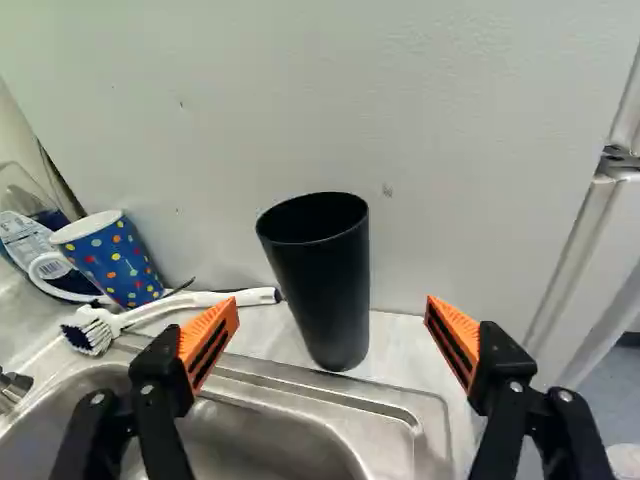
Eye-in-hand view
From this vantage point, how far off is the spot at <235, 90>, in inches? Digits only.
8.5

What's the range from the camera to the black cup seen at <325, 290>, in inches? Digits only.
7.0

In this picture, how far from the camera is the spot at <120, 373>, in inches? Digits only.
11.8

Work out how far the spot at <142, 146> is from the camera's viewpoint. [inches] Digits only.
11.0

